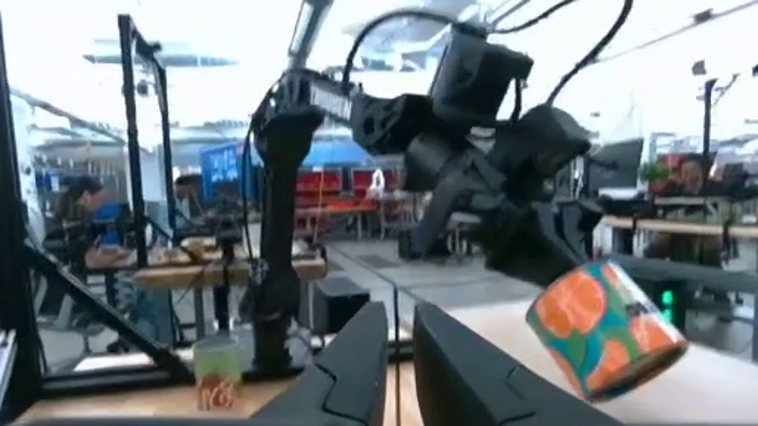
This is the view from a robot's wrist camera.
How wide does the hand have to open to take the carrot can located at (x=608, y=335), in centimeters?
6.0 centimeters.

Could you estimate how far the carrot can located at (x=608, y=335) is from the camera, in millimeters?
247 millimeters.

